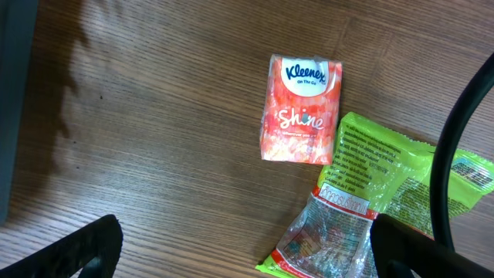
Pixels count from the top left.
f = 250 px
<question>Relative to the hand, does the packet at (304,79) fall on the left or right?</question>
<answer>From what I can see, right.</answer>
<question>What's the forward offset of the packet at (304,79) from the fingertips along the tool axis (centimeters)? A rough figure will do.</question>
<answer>Something like 10 cm.</answer>
